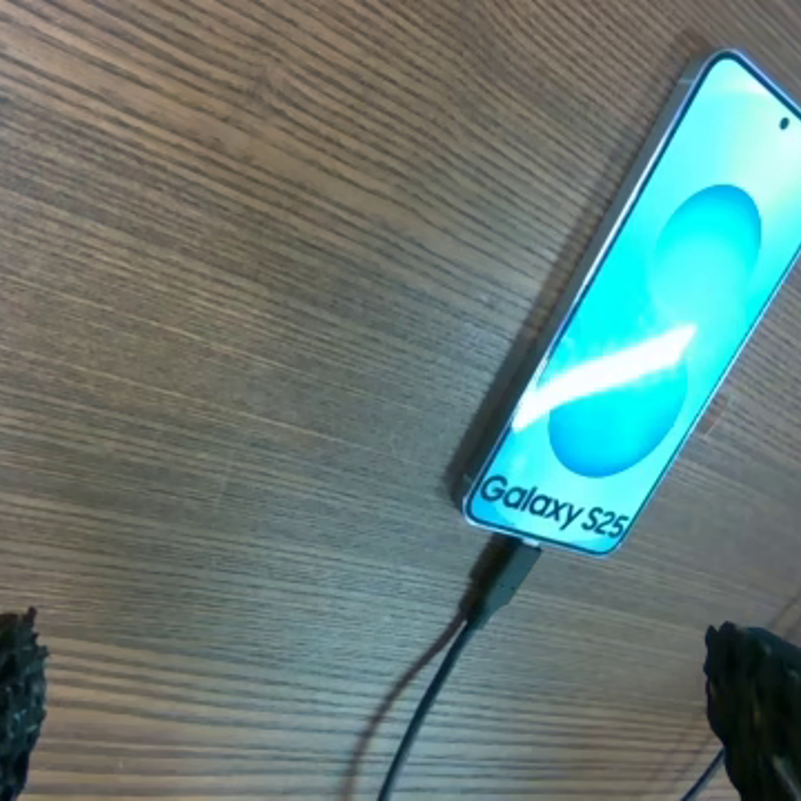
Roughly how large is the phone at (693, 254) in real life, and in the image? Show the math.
Actual span ≈ 14.6 cm
Edge pixels: (536, 540), (782, 93)
Span in the image = √((782 - 536)² + (540 - 93)²) = 510 px
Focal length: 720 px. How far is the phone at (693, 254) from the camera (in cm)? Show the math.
Distance from the camera = focal length × actual span / span in the image = 720 × 14.6 / 510 = 20.6 cm
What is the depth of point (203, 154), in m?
0.15
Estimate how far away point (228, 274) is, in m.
0.16
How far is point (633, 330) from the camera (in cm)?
20.9
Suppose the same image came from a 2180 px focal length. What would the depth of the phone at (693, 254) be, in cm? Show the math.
Distance from the camera = focal length × actual span / span in the image = 2180 × 14.6 / 510 = 62.4 cm
